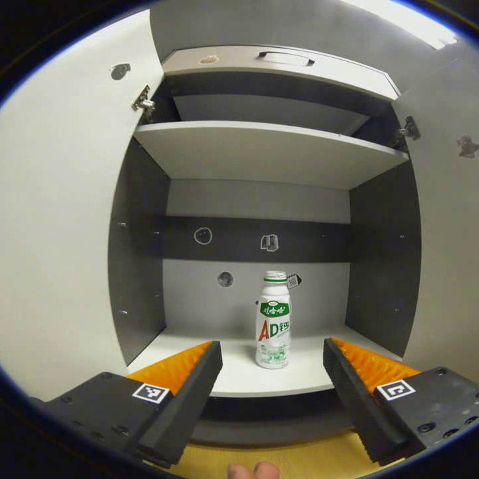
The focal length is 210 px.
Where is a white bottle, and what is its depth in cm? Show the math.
Pixel: (273, 319)
Edges: (255, 319), (291, 320)
Apparent size = sqrt((291 - 255)^2 + (320 - 319)^2) = 36 px
Physical size ≈ 6.1 cm
Distance from the camera = focal length * physical size / apparent size = 210 * 6.1 / 36 = 35.6 cm
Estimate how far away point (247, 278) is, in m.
0.557
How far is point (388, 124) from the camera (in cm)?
36.0
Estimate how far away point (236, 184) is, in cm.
56.5
